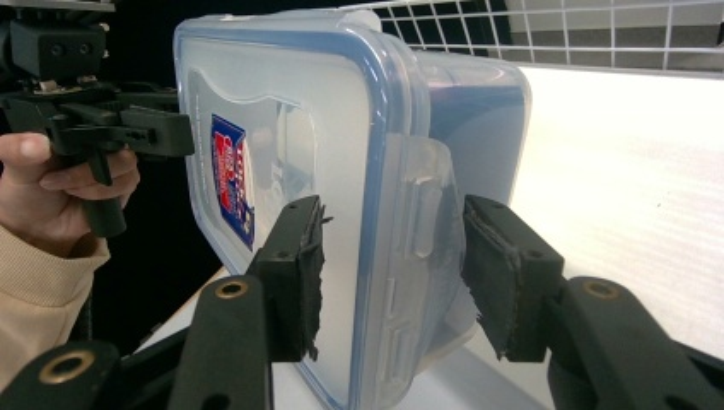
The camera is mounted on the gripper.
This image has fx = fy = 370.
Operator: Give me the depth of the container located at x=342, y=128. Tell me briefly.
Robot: It's 9.8 cm away.
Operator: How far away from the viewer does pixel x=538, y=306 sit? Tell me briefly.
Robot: Roughly 7.1 cm from the viewpoint.
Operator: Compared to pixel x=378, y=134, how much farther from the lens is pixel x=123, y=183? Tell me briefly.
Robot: That's about 19.3 cm.
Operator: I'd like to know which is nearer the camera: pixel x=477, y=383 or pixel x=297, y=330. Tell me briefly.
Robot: It's pixel x=297, y=330.
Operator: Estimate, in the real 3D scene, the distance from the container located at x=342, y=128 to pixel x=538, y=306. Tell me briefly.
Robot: roughly 6.2 cm
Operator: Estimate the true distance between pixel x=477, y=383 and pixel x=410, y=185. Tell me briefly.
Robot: Approximately 30.5 cm.
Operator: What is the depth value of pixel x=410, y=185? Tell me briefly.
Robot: I'd estimate 8.7 cm.
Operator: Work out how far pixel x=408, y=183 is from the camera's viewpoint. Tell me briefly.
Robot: 8.7 cm from the camera.
